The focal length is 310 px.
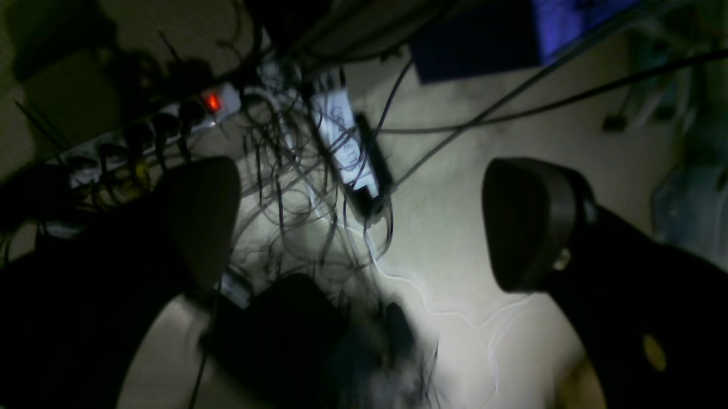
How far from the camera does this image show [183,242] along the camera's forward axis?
0.070m

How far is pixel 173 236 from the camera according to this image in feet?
0.216

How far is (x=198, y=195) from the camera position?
76mm

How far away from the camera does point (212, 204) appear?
0.273ft

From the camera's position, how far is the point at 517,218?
0.073m

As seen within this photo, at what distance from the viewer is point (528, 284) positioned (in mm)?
72

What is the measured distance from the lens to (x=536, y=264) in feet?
0.223

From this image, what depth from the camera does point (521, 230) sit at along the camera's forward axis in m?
0.072
